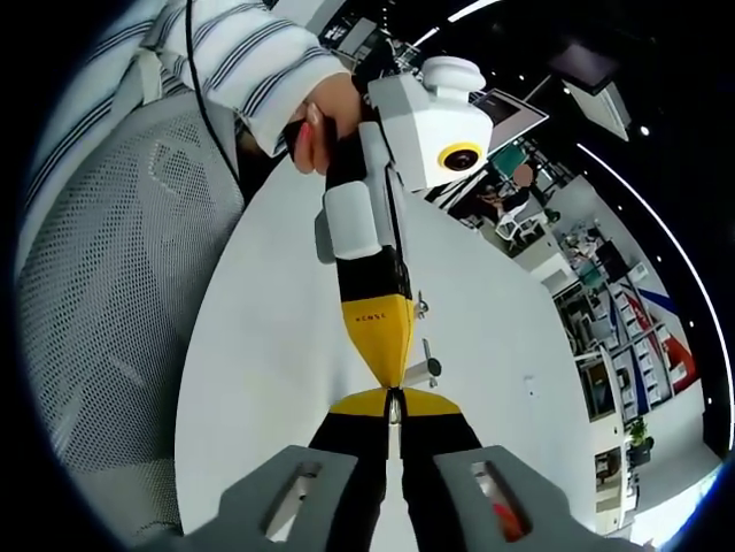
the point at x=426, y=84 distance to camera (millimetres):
103
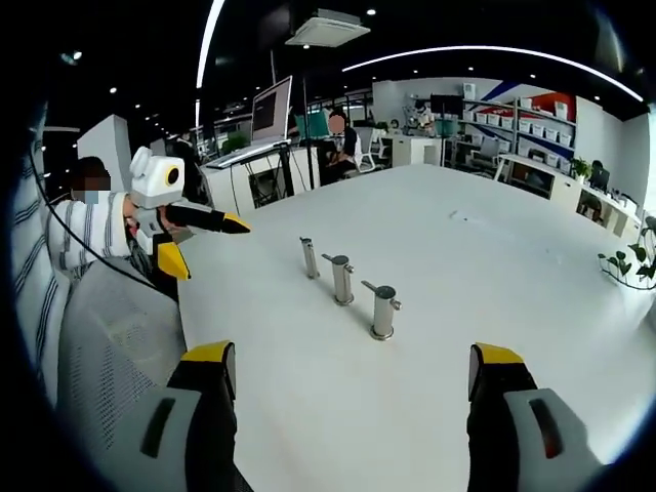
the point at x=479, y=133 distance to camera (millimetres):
3827
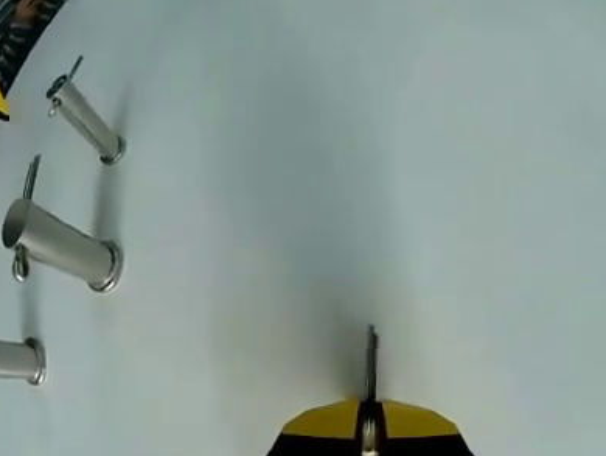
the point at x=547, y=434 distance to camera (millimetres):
102
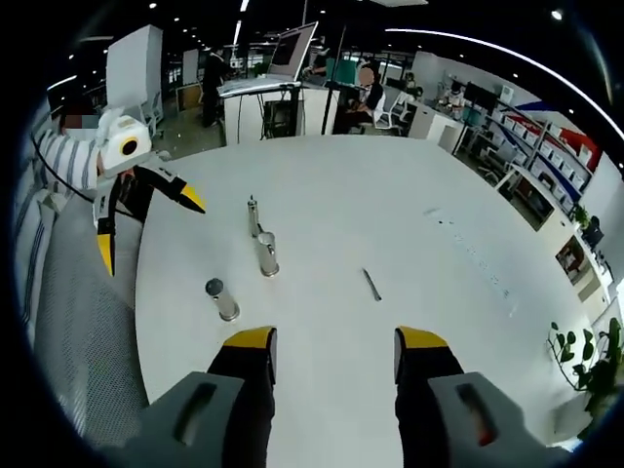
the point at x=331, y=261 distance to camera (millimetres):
299
